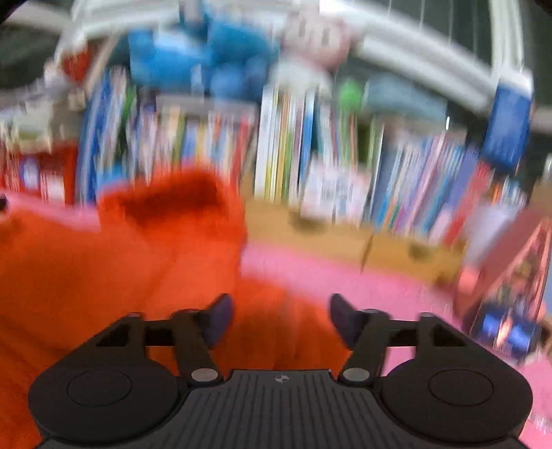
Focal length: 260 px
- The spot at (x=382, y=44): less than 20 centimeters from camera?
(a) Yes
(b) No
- (b)
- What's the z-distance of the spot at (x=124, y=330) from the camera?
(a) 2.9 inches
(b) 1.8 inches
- (a)
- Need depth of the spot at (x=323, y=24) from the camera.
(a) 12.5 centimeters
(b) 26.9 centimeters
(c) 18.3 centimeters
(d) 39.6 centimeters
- (d)
